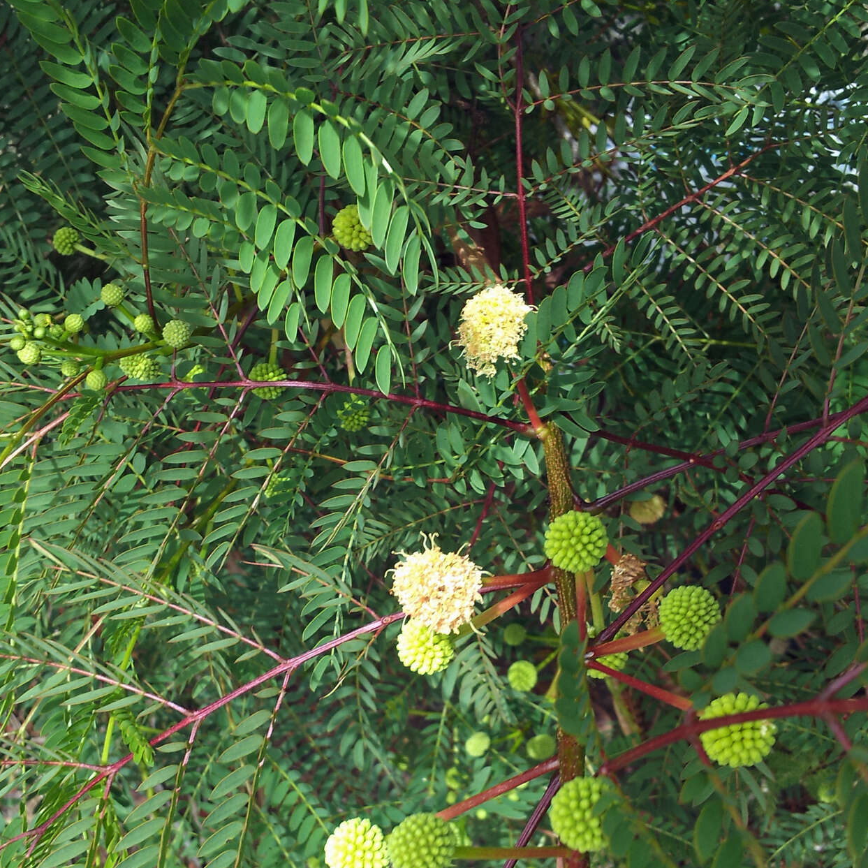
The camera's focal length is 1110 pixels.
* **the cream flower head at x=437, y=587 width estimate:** 16 millimetres.
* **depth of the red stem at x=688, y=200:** 233 millimetres.
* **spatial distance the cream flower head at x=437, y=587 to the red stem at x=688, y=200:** 101 millimetres.
